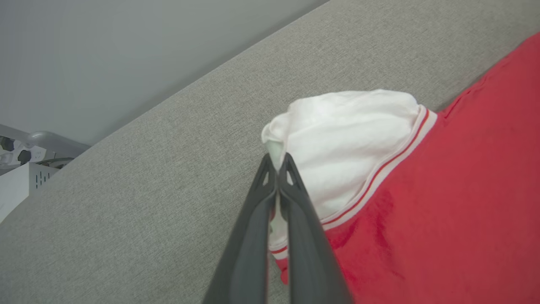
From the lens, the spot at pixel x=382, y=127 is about 14.2 cm away.
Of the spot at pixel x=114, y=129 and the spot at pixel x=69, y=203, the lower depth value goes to the spot at pixel x=69, y=203.
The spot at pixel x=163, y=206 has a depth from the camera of 19.2 cm.
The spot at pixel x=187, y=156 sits 20.9 cm from the camera.
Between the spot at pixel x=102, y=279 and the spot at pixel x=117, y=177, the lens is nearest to the spot at pixel x=102, y=279.
